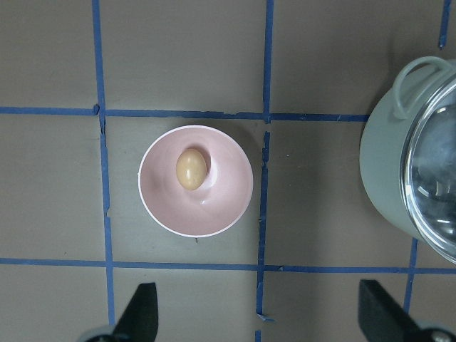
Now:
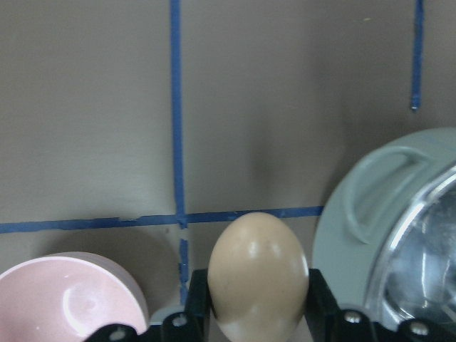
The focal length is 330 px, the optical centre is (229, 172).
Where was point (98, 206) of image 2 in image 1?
[210, 103]
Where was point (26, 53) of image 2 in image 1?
out of view
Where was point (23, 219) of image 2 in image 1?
[157, 108]
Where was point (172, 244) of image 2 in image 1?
[258, 134]
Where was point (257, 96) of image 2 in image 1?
[329, 29]
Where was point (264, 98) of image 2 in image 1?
[334, 31]
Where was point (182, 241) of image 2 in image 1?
[266, 132]
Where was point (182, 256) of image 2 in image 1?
[265, 143]
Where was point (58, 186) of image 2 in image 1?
[183, 86]
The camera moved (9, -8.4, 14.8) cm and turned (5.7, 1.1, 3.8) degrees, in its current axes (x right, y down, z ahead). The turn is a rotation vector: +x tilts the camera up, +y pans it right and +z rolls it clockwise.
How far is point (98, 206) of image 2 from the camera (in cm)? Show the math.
Match in image 1: (210, 103)
Lens distortion: small
Without the rotation = (210, 103) rotated by (-5.7, -1.1, -3.8) degrees = (201, 138)
Parallax in x = 201 − 98 = 103 px
Pixels from centre = 201 − 229 = -28 px
Depth = (focal length × move right − pixels from centre × move ahead) ÷ parallax = (330 × 9 − (-28) × 14.8) ÷ 103 = (2970 − (-414.4)) ÷ 103 = 3384.4 ÷ 103 = 32.9 cm
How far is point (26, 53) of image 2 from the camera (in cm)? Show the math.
Match in image 1: out of view, so can't triangulate
Estimated depth ≈ 31.8 cm
